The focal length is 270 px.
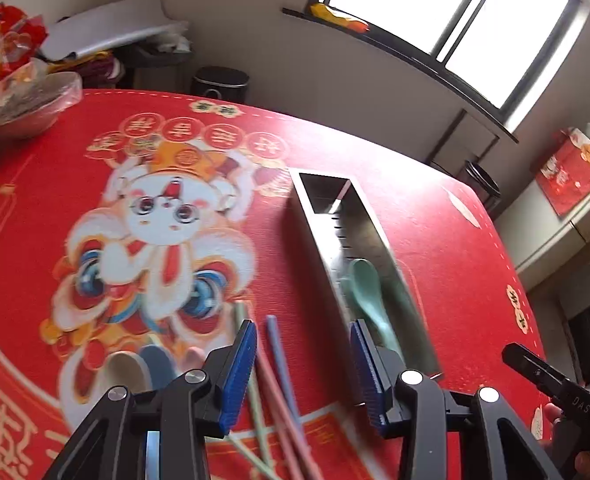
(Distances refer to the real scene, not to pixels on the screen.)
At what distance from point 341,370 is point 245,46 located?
1.197 m

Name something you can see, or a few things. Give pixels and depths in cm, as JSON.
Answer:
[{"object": "steel tray", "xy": [385, 244], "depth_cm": 30.3}, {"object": "red bench", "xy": [445, 244], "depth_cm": 42.7}]

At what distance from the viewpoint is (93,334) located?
17.6 centimetres

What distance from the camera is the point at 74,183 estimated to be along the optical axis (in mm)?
257

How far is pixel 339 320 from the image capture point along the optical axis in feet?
0.783

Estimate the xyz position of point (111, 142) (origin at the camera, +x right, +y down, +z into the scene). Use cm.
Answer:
(-27.6, -15.1, 32.1)

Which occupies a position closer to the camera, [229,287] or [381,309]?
[229,287]

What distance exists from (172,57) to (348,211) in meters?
0.863

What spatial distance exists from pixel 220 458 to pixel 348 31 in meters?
1.293

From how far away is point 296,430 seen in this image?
0.178m

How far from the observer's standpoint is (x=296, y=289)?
27.6cm

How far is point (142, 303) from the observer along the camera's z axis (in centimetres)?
21.2

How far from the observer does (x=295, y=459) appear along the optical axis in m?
0.165

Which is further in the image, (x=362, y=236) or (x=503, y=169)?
(x=503, y=169)

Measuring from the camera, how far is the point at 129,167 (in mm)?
303

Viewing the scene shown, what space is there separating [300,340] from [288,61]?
3.769 ft

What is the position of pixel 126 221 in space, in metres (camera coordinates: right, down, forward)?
(-0.183, -0.023, 0.255)
